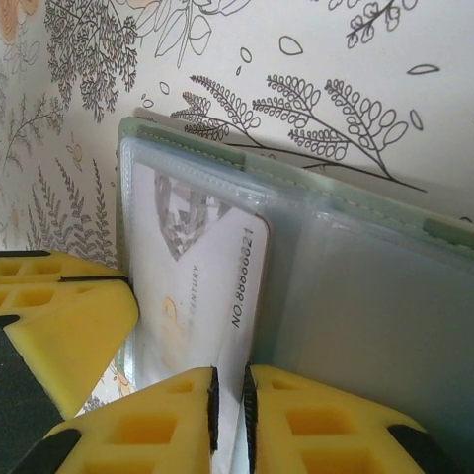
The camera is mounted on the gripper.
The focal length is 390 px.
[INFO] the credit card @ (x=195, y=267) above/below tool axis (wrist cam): 0.8 inches up.
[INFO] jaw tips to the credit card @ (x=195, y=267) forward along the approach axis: 0.9 inches.
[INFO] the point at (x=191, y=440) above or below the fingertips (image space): Below.
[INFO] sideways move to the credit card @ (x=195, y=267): 0.4 inches left.
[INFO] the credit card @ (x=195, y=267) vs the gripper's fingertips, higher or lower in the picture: Higher.
